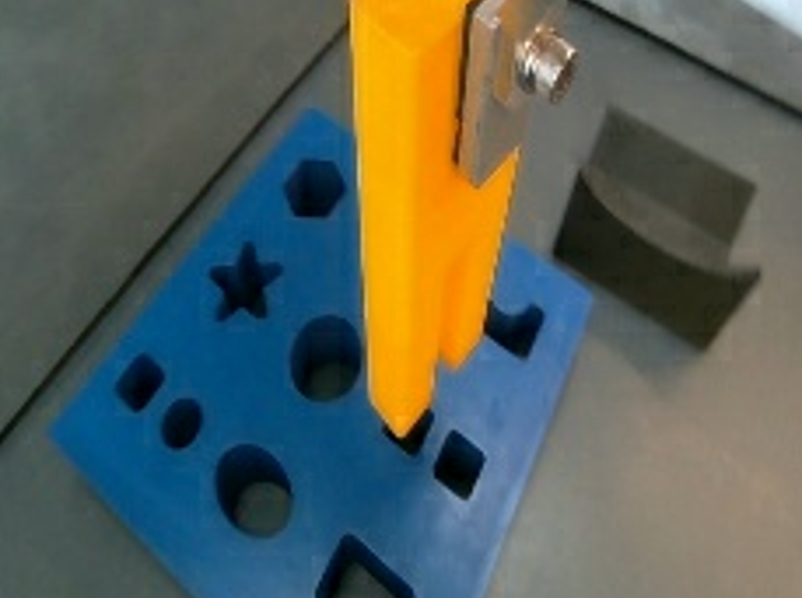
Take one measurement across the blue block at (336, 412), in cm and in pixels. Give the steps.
Real size ≈ 22.4 cm
Endpoints: (169, 282), (501, 540)
Apparent size = √((501 - 169)² + (540 - 282)²) = 420 px
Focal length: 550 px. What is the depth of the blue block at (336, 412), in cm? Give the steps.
Distance from the camera = focal length · real size / apparent size = 550 · 22.4 / 420 = 29.3 cm
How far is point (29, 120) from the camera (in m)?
0.34
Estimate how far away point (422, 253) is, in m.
0.16
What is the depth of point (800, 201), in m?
0.45
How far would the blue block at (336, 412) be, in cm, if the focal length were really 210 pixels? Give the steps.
Distance from the camera = focal length · real size / apparent size = 210 · 22.4 / 420 = 11.2 cm
